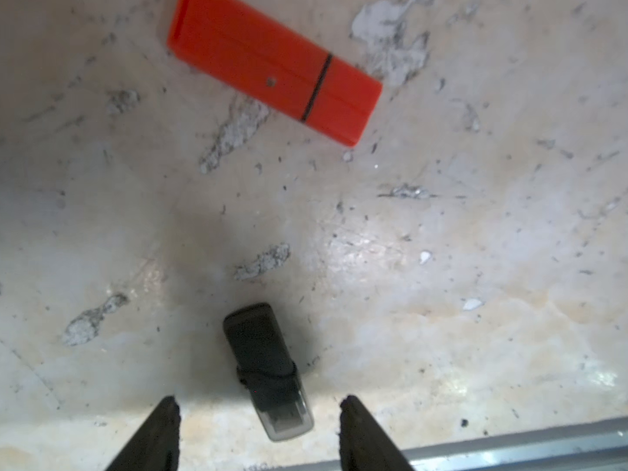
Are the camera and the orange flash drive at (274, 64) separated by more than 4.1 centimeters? Yes.
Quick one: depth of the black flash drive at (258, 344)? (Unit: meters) 0.10 meters.
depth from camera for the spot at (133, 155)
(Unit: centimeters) 8 centimeters.
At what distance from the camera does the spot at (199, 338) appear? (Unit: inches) 4 inches.
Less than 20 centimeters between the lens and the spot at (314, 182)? Yes.
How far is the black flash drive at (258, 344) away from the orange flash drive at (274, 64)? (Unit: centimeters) 8 centimeters.
